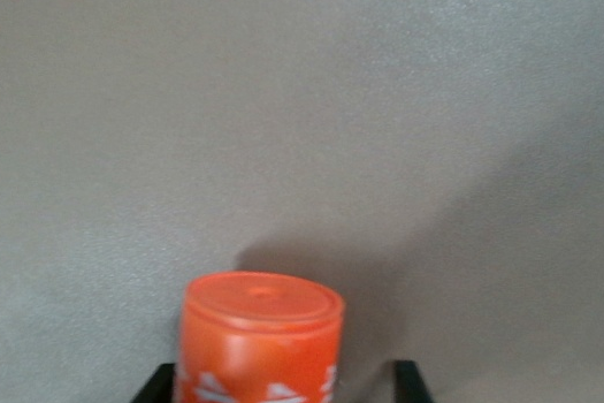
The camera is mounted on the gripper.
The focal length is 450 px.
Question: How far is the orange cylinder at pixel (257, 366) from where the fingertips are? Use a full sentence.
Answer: From the end effector fingertips to the orange cylinder at pixel (257, 366) it is 6.8 cm.

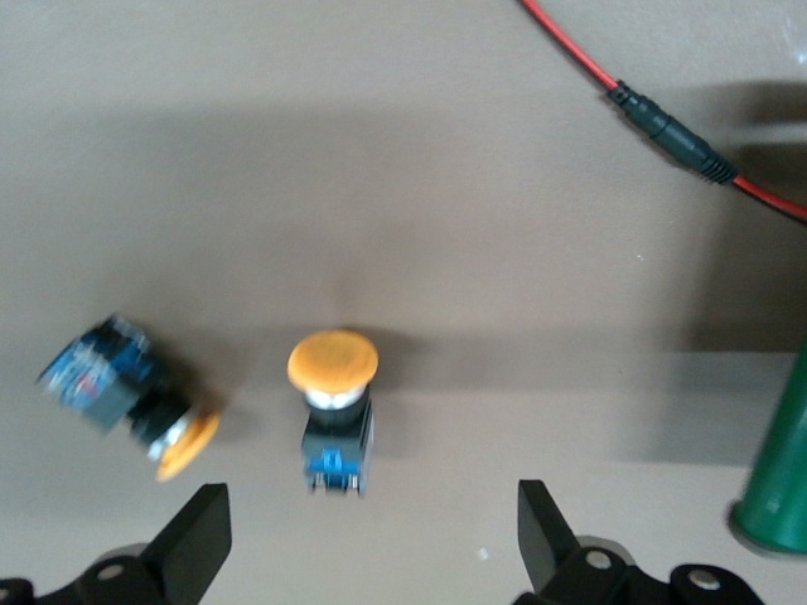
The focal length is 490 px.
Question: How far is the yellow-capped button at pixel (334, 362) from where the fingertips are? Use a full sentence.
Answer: From the end effector fingertips to the yellow-capped button at pixel (334, 362) it is 6.6 cm.

